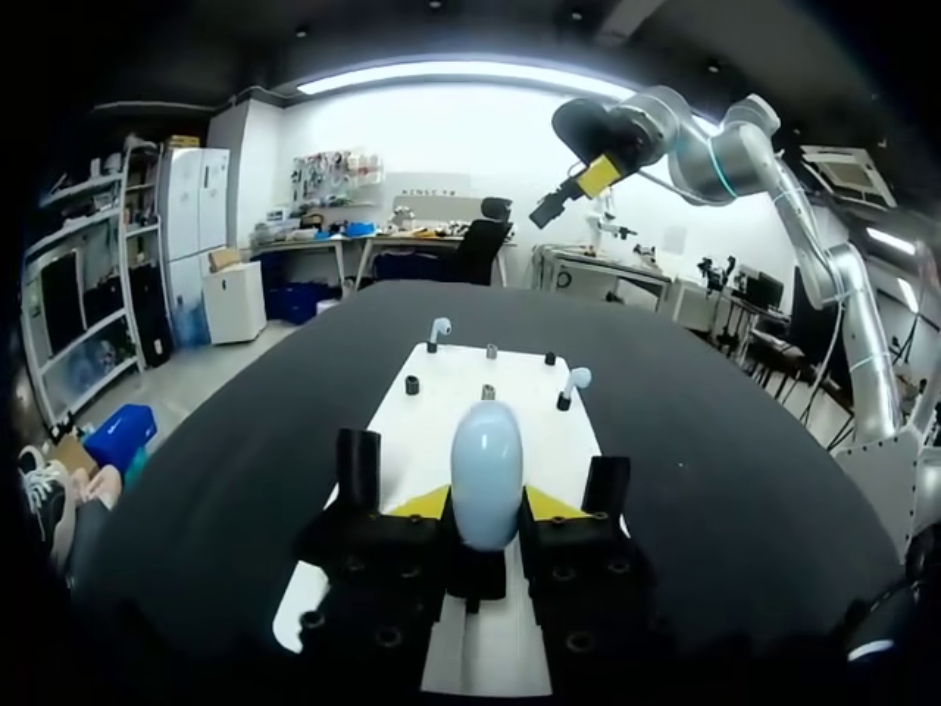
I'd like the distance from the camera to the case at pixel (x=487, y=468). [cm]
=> 9.2
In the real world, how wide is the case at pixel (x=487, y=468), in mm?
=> 23
